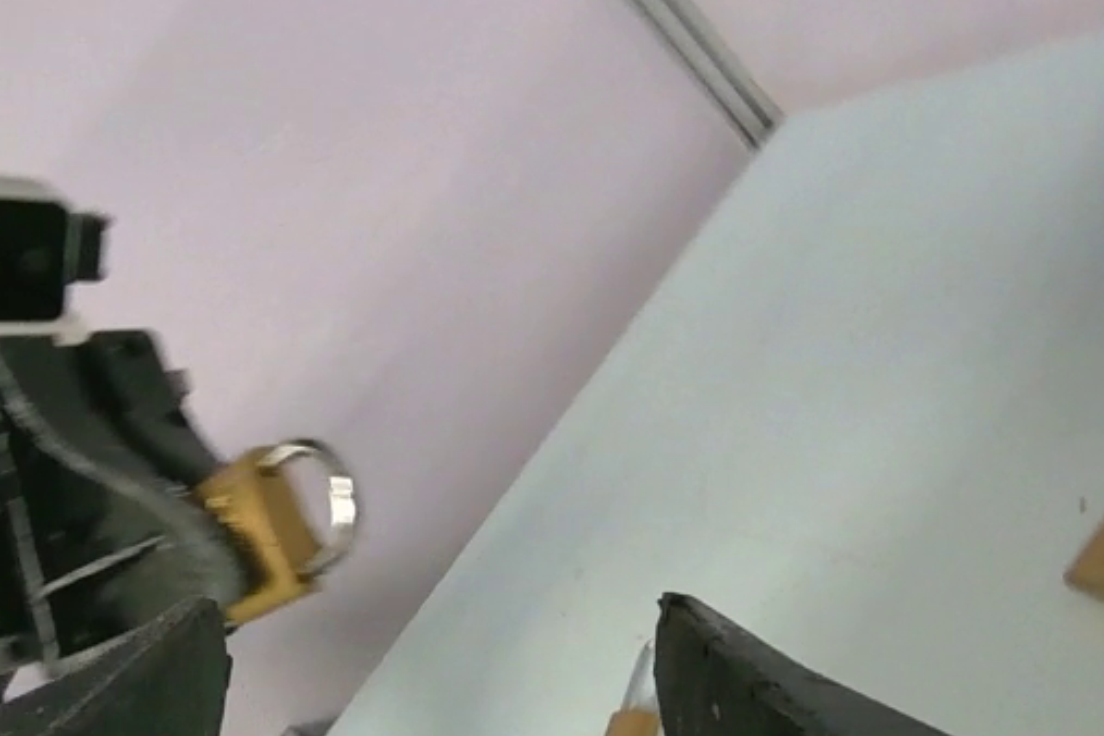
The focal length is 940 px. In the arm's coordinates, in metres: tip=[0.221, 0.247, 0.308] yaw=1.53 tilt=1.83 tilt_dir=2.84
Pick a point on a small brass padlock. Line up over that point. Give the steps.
Small brass padlock: at (247, 493)
Going straight down, the gripper lands: below the image
Gap right in the image ≈ -0.044 m
Gap up in the image ≈ 0.069 m
Image right, in the arm's axes = (cos(yaw), sin(yaw)) = (cos(1.53), sin(1.53)) = (0.041, 0.999)
Image up, in the arm's axes = (-sin(yaw), cos(yaw)) = (-0.999, 0.041)
Move = gap right × image right + gap up × image up = -0.044 × (0.041, 0.999) + 0.069 × (-0.999, 0.041) = (-0.071, -0.041) m
Target = tip + move = (0.221, 0.247) + (-0.071, -0.041) = (0.150, 0.206) m
Length of the move = √((-0.071)² + (-0.041)²) = 0.082 m
Lined up to begin with (within 0.02 m)? 0.082 ≥ 0.02, so no
